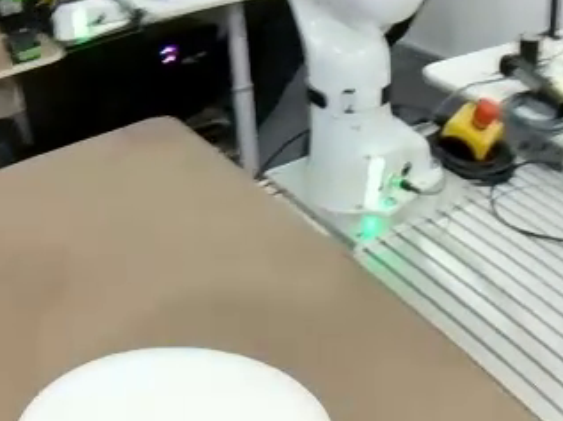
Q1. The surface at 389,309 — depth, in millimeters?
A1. 571mm or so.

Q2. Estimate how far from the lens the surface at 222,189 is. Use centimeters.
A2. Somewhere near 75.1cm.

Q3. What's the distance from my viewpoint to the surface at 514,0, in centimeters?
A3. Close to 278.8cm.

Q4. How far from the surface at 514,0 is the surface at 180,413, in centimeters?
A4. Looks like 307.4cm.

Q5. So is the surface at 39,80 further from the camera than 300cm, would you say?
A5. No.

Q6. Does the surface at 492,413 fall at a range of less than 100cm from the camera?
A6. Yes.

